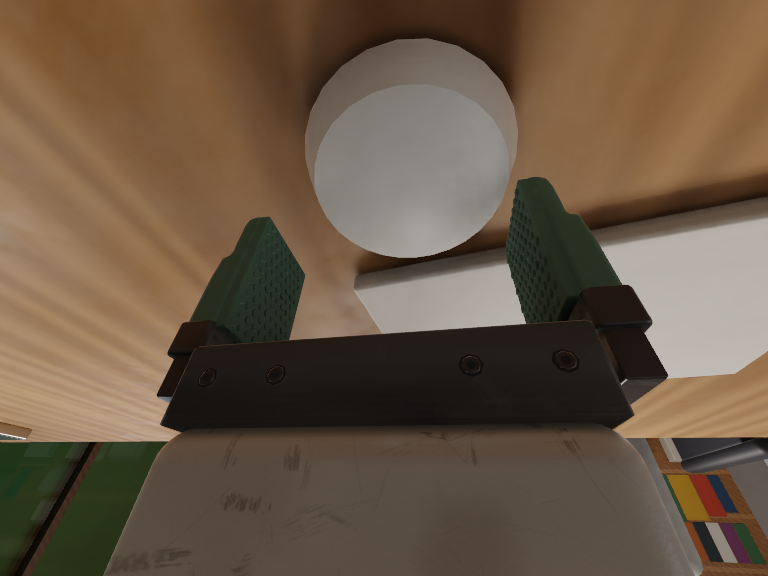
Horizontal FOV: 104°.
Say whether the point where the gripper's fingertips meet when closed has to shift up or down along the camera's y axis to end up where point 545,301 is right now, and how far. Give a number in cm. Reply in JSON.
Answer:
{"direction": "down", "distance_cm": 2.7}

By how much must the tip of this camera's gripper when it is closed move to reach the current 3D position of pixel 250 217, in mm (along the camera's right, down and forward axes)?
(-80, -18, 43)

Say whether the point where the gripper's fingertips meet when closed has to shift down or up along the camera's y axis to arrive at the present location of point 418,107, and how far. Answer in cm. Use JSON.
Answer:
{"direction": "up", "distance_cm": 3.4}

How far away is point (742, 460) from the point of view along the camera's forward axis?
2.690ft

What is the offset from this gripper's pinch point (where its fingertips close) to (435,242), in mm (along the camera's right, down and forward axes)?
(19, 2, 6)

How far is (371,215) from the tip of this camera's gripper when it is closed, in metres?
0.014

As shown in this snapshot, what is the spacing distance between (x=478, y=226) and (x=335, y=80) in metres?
0.079

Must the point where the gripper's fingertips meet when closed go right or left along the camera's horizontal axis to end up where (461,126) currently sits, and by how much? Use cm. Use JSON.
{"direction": "right", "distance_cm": 2.1}

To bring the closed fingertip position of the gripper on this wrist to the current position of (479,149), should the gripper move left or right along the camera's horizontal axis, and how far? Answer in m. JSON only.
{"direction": "right", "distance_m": 0.029}

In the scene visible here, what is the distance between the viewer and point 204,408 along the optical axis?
6.7cm

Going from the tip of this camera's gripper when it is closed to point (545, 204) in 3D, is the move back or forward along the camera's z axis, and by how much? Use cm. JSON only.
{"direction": "back", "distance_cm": 3.4}

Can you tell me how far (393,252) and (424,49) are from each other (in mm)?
77

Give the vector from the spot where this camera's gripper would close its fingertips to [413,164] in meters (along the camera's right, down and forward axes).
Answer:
(0.006, -0.020, -0.026)

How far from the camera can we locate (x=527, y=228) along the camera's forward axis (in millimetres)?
100

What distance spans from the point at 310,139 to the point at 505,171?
0.075m

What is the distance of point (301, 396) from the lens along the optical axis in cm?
6.4

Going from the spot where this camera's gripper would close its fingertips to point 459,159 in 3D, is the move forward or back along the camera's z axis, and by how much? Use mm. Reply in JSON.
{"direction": "back", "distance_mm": 26}

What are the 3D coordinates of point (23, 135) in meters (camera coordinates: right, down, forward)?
(-0.166, -0.070, 0.139)

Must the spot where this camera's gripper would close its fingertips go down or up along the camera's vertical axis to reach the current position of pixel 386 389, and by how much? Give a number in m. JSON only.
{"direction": "down", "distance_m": 0.043}

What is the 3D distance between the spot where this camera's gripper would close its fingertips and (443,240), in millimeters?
23
